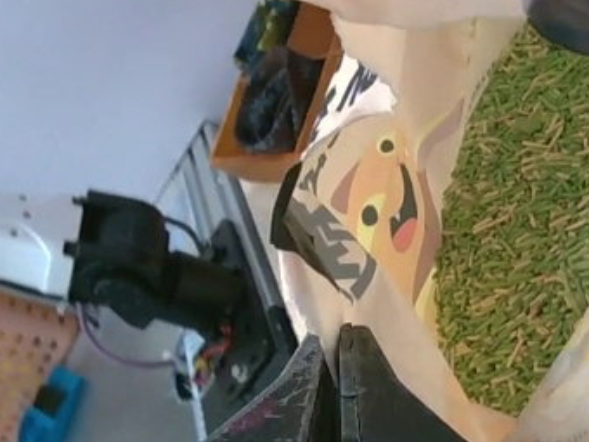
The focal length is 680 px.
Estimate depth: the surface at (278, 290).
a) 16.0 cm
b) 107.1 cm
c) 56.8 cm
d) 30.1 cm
c
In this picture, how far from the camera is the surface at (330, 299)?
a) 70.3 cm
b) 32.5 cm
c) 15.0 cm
c
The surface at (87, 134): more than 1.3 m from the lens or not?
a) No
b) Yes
a
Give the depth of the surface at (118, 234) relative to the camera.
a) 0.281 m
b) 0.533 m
b
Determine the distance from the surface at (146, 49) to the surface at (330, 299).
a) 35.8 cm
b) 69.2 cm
b
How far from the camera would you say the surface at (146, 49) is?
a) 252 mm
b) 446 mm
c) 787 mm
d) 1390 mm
c
